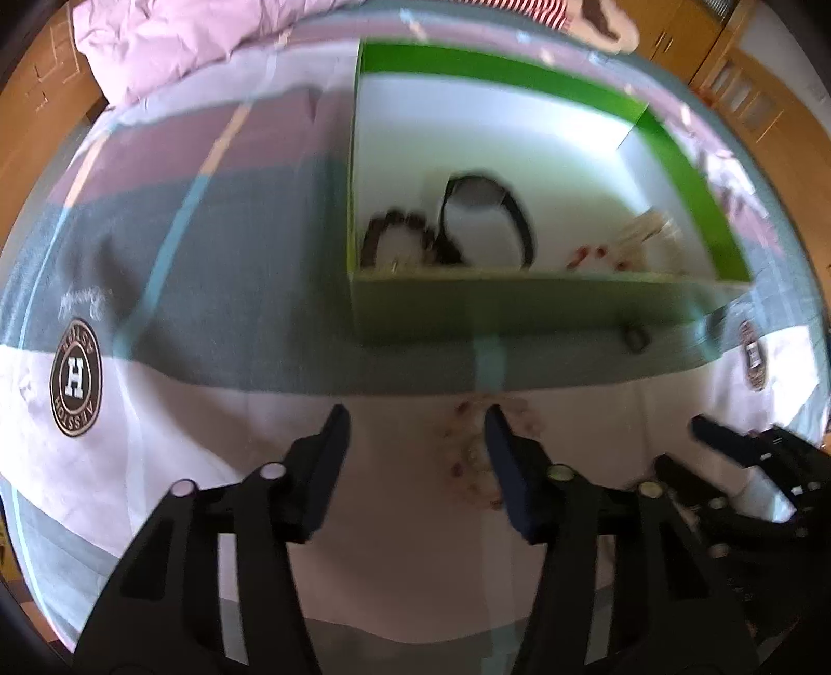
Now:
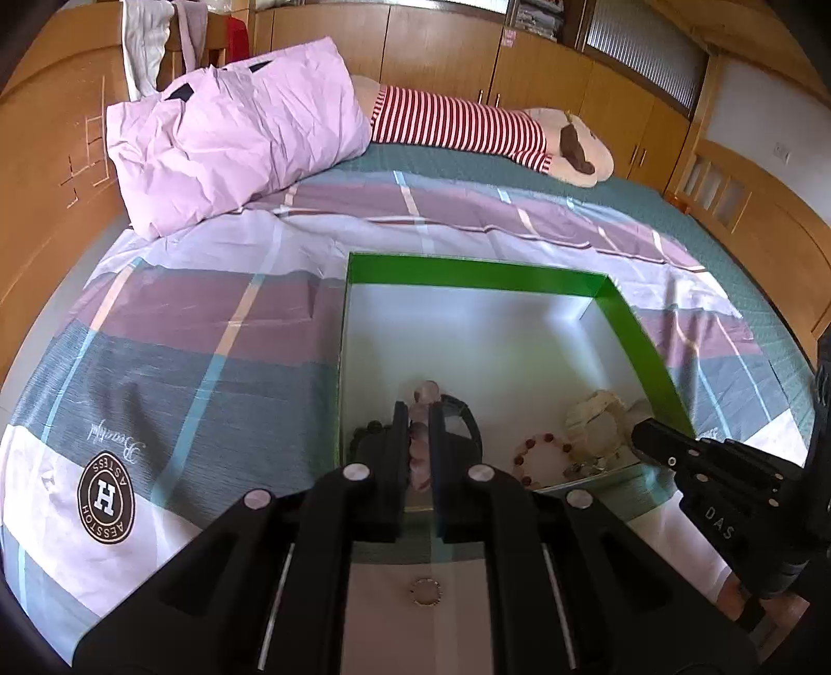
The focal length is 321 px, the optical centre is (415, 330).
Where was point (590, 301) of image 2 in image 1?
[629, 129]
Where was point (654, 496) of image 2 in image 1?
[704, 351]
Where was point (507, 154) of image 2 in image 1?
[523, 12]
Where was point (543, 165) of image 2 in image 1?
[563, 25]
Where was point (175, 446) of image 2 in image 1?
[147, 283]
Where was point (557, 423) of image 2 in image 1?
[608, 237]
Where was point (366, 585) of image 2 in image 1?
[389, 430]
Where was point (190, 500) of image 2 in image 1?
[162, 345]
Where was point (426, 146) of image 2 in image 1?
[432, 1]
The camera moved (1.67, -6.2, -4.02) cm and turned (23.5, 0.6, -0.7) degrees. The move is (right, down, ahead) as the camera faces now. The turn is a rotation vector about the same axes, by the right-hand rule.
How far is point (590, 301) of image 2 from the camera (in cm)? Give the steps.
In image 1: (629, 129)
Lens distortion: too large to triangulate
Depth by eye ≈ 33.3 cm
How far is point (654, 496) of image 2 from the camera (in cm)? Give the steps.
In image 1: (704, 351)
Lens distortion: too large to triangulate
Depth by eye ≈ 20.8 cm
